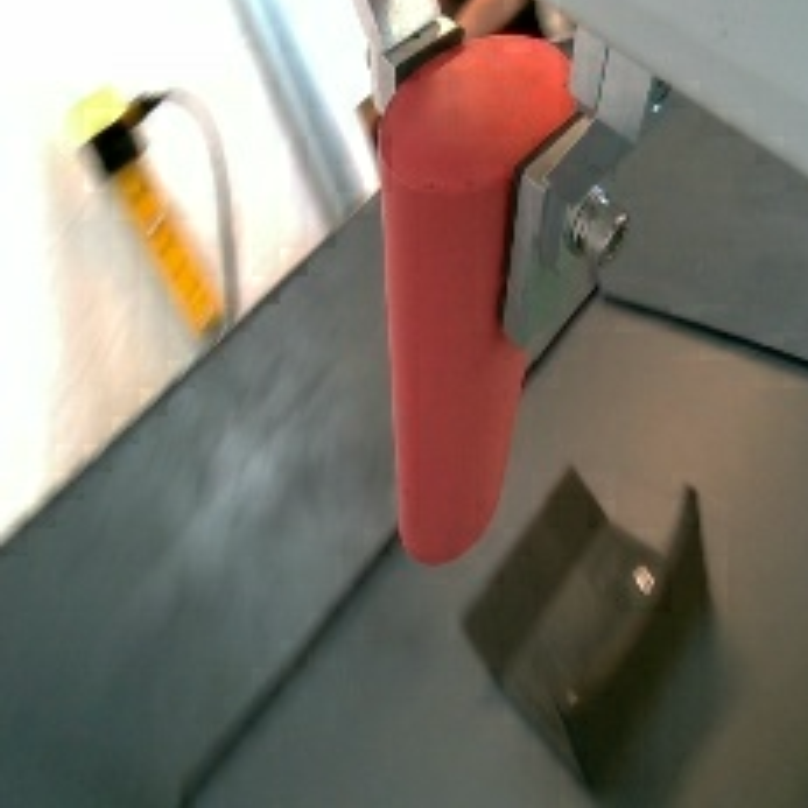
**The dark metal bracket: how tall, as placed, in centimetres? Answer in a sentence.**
I'd say 6.8cm.

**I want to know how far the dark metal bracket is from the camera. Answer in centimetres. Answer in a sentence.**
I'd say 36.0cm.

